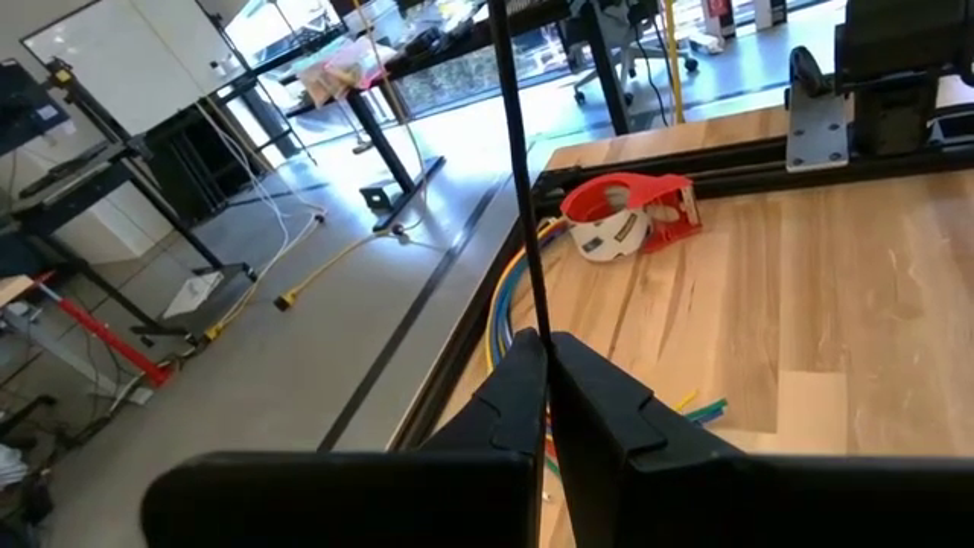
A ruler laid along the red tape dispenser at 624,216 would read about 12.3 cm.
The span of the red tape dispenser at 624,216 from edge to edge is 8.4 cm.
